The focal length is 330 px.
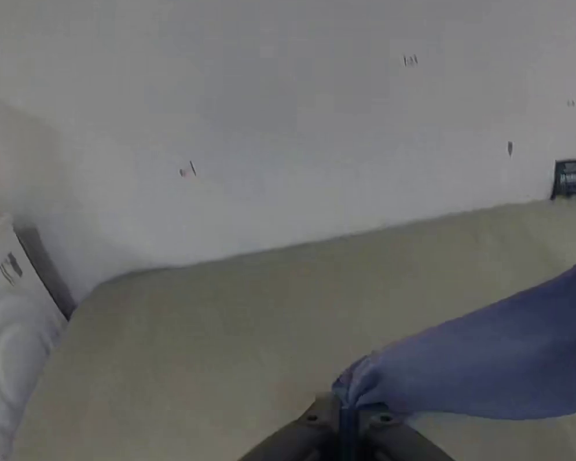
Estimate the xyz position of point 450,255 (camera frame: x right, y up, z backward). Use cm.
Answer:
(39.1, -5.5, -72.4)

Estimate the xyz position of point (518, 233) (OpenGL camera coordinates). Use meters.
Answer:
(0.622, 0.004, -0.742)

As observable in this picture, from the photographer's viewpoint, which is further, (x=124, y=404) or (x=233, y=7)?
(x=233, y=7)

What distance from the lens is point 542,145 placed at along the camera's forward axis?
0.848m

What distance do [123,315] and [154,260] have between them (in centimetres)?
25.8

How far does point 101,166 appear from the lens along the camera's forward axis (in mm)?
878

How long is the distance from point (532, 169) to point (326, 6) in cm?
83.2

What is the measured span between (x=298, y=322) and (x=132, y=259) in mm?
655

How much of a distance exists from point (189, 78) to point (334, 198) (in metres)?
0.522

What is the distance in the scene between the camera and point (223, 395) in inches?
20.05

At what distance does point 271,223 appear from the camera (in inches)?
38.05

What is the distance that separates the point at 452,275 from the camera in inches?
25.76

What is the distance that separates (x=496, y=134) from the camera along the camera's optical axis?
0.843 m

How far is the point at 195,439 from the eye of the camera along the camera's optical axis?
43.8cm

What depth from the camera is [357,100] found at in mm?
816

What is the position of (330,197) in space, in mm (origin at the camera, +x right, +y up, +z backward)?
(119, 94, -934)

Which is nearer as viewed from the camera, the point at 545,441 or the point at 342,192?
the point at 545,441

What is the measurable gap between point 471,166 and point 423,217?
0.735 ft

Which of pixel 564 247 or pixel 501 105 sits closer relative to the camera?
pixel 564 247

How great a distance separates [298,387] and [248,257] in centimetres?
48.6

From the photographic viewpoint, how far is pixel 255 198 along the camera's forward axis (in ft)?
3.062

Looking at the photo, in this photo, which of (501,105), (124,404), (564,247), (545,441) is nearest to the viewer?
(545,441)

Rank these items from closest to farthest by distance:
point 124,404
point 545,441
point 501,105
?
1. point 545,441
2. point 124,404
3. point 501,105
